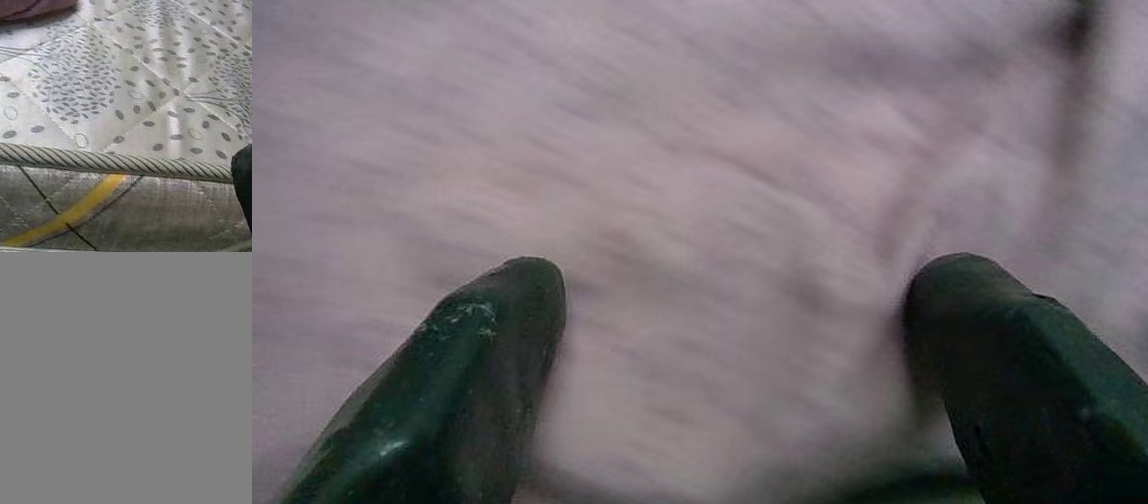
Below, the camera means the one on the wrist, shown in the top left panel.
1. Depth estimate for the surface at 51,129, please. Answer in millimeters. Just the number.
242
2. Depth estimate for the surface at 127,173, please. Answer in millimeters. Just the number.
240
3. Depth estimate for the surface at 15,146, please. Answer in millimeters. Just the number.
224
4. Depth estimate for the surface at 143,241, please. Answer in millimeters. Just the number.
261
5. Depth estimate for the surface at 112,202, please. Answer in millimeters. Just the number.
238
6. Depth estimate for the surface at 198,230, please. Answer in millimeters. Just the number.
266
